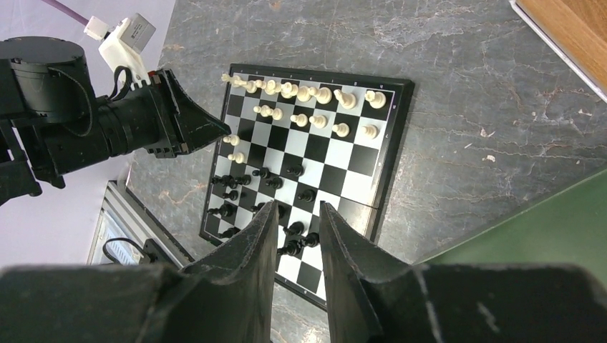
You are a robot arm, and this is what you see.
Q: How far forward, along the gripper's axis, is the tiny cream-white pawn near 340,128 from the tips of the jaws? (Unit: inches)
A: 7.0
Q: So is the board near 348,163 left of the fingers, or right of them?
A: right
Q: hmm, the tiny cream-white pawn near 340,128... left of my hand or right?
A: right
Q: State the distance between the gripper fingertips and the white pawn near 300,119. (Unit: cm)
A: 25.3
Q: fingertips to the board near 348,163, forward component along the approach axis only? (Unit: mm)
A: 154
